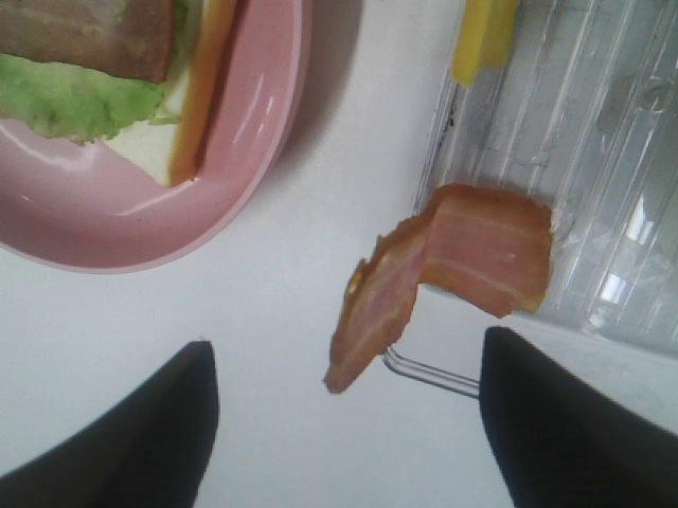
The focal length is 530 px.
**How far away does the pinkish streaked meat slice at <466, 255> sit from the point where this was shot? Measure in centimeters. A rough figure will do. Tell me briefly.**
The camera is 20 cm from the pinkish streaked meat slice at <466, 255>.

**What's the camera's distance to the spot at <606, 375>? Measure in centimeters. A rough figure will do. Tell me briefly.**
The depth is 21 cm.

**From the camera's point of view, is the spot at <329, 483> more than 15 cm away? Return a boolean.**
true

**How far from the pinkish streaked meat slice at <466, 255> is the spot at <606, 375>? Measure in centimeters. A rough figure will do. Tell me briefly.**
The distance is about 8 cm.

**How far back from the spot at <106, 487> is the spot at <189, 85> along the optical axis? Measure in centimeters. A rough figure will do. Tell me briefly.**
Estimated 12 cm.

